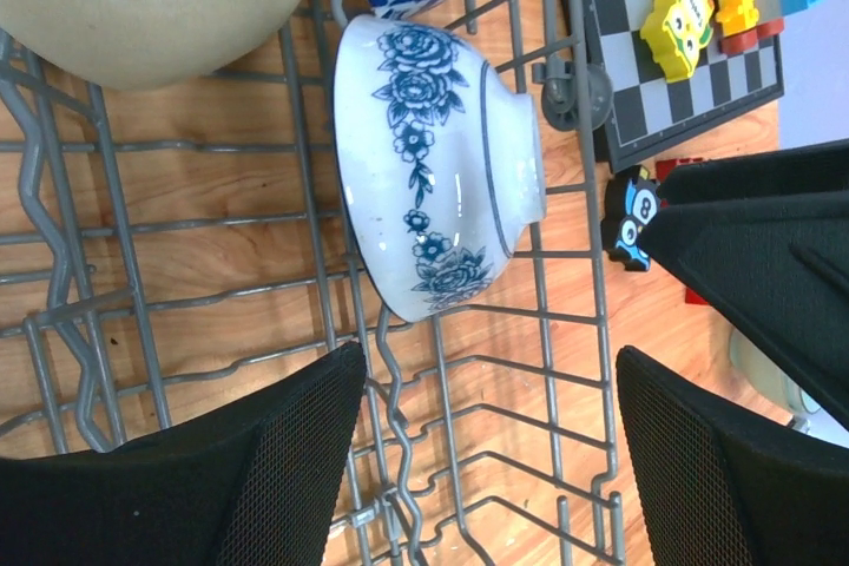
Operator check: the white bowl seen at column 438, row 132 left or right of TCP?
=> Looks like left.
Approach-axis distance from fingertips to the white bowl seen at column 438, row 132, please.
=> 5.3 cm or so.
How much left-right adjustment before the fingers are lined up with the dish rack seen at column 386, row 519?
=> That's 5.0 cm left.
